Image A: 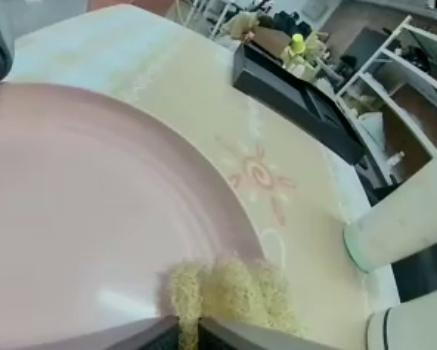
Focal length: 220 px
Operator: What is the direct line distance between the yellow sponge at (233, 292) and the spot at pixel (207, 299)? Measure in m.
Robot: 0.015
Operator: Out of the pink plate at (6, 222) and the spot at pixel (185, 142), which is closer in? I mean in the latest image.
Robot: pink plate at (6, 222)
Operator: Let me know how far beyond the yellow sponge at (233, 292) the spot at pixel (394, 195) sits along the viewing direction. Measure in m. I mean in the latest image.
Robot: 0.120
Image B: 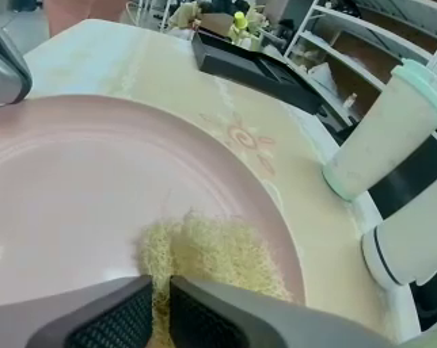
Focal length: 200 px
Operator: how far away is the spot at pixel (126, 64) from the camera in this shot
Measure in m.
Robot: 0.279
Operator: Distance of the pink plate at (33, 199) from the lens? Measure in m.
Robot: 0.097
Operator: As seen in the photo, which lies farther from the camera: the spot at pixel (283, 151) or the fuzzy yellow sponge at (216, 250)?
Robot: spot at pixel (283, 151)
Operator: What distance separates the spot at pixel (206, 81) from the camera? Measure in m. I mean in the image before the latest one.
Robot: 0.330
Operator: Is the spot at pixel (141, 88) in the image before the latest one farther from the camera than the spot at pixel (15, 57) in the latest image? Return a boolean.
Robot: true
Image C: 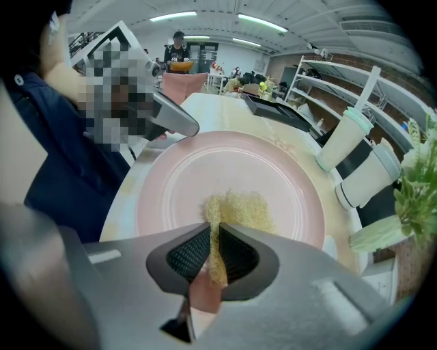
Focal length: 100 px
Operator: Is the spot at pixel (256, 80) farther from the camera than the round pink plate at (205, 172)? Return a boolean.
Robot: true
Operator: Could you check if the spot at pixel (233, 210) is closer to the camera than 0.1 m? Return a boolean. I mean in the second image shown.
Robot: false
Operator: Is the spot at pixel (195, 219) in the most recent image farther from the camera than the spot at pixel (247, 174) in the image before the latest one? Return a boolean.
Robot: false
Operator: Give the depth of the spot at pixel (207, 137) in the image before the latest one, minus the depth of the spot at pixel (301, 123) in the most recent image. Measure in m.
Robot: -0.196
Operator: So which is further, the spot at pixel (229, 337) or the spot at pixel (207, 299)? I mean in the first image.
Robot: spot at pixel (207, 299)
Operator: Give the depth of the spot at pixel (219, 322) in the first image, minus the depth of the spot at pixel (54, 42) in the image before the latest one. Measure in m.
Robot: -0.160
